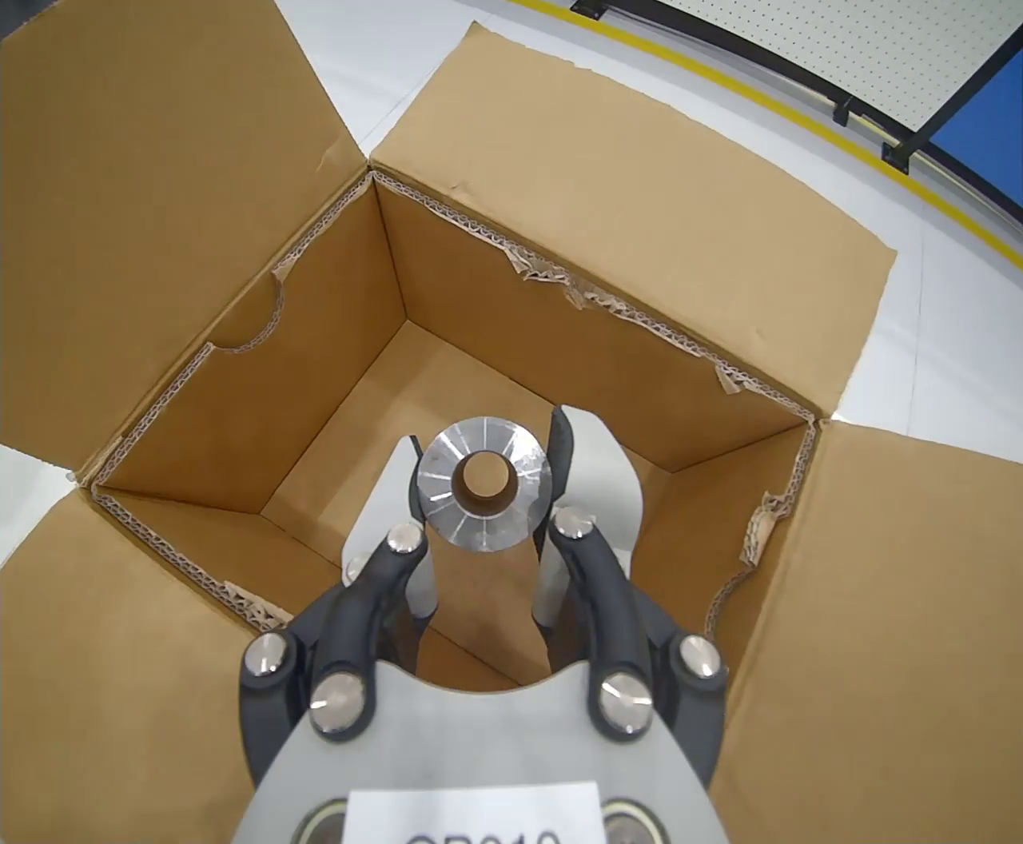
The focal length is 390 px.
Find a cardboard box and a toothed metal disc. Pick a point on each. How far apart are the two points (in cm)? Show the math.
Cardboard box: pixel (236, 306), depth ≈ 20.1 cm
Toothed metal disc: pixel (495, 523), depth ≈ 10.6 cm
Gap across the image ≈ 16.5 cm
Depth gap = 20.1 - 10.6 = 9.5 cm
Distance = √(gap across the image² + depth gap²) = √(16.5² + 9.5²) = 19.0 cm
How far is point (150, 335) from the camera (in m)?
0.17
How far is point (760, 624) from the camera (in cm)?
17.0
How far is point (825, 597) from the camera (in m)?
0.17
